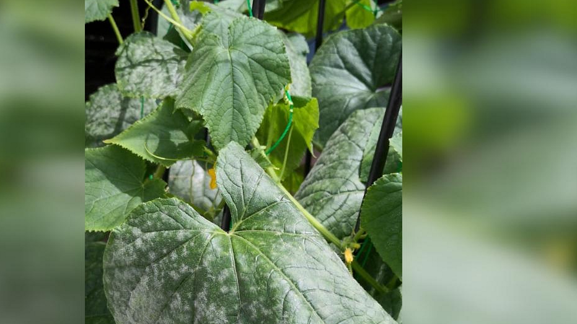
the black metal stake at (387, 131) z distance from camera: 616 mm
